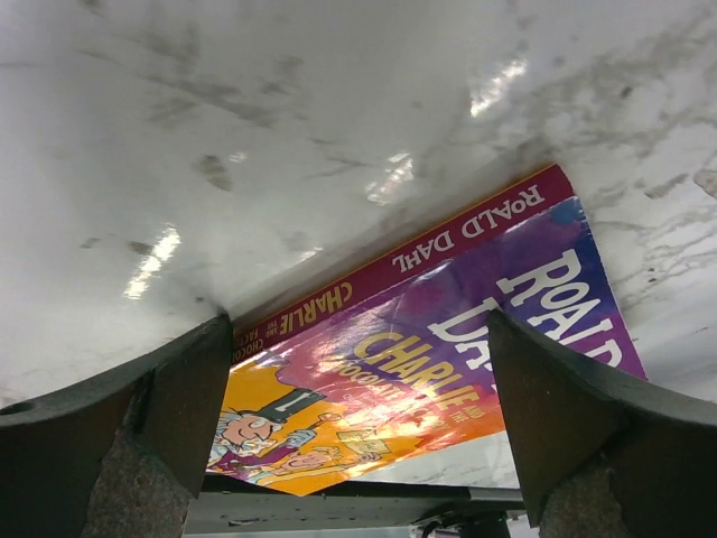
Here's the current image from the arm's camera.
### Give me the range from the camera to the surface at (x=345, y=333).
5.6 inches

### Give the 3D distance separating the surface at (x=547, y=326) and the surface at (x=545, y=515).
2.7 inches

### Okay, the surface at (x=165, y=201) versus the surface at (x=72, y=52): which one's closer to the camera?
the surface at (x=72, y=52)

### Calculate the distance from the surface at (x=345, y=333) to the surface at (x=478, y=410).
3.6 inches

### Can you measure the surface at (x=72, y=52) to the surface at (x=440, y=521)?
23.0 inches

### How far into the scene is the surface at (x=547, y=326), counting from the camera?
6.1 inches

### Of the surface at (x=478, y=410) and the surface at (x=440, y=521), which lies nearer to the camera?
the surface at (x=478, y=410)

